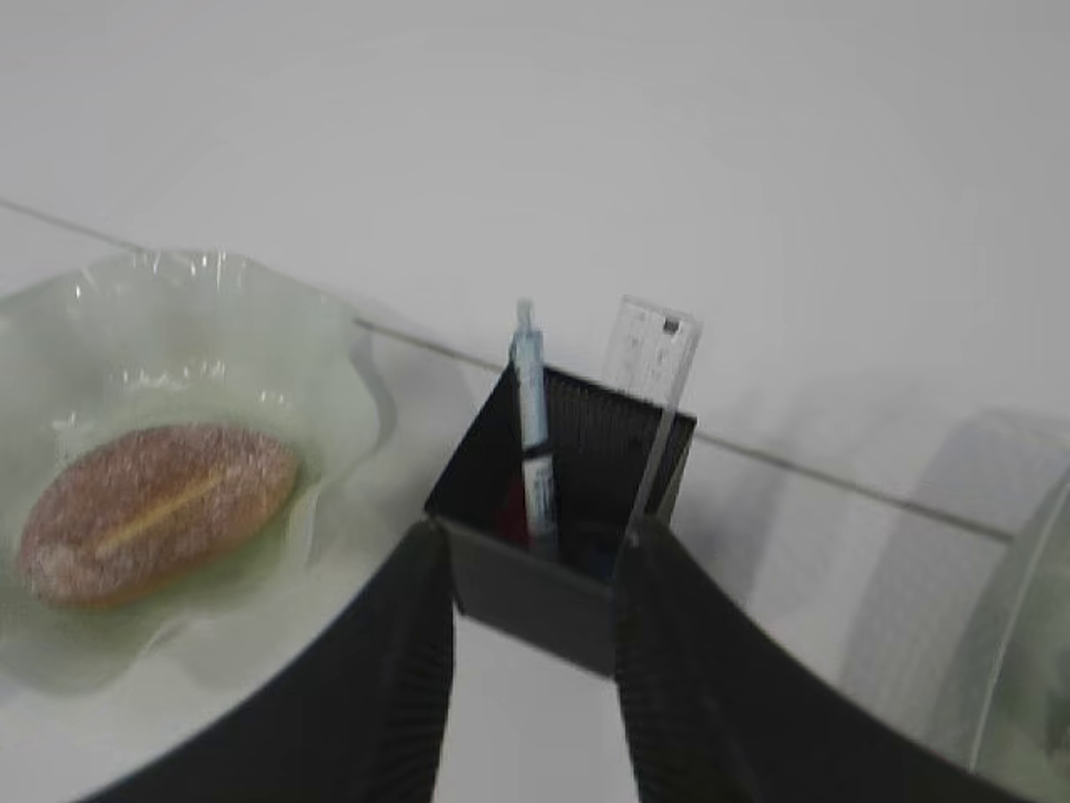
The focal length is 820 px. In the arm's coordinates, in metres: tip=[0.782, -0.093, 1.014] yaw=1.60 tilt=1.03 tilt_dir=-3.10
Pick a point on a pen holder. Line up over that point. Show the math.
Pen holder: at (555, 606)
Spot straight below the gripper: (538, 784)
Error right in the picture: about 0.007 m
Error up in the picture: about 0.047 m
Picture right, in the arm's axes = (cos(yaw), sin(yaw)) = (cos(1.60), sin(1.60)) = (-0.029, 1.000)
Picture up, in the arm's axes = (-sin(yaw), cos(yaw)) = (-1.000, -0.029)
Move = error right * picture right + error up * picture up = 0.007 * (-0.029, 1.000) + 0.047 * (-1.000, -0.029) = (-0.047, 0.006) m
Goal = tip + move = (0.782, -0.093) + (-0.047, 0.006) = (0.735, -0.087) m
Length of the move = sqrt((-0.047)^2 + 0.006^2) = 0.047 m
Already lined up (within 0.02 m)? 0.047 >= 0.02, so no
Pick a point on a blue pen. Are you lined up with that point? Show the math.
Blue pen: at (529, 338)
Spot straight below the gripper: (538, 784)
Error right in the picture: about 0.000 m
Error up in the picture: about 0.125 m
Picture right, in the arm's axes = (cos(yaw), sin(yaw)) = (cos(1.60), sin(1.60)) = (-0.029, 1.000)
Picture up, in the arm's axes = (-sin(yaw), cos(yaw)) = (-1.000, -0.029)
Move = error right * picture right + error up * picture up = 0.000 * (-0.029, 1.000) + 0.125 * (-1.000, -0.029) = (-0.125, -0.004) m
Goal = tip + move = (0.782, -0.093) + (-0.125, -0.004) = (0.657, -0.097) m
Length of the move = sqrt((-0.125)^2 + (-0.004)^2) = 0.125 m
Lined up (within 0.02 m)? 0.125 >= 0.02, so no
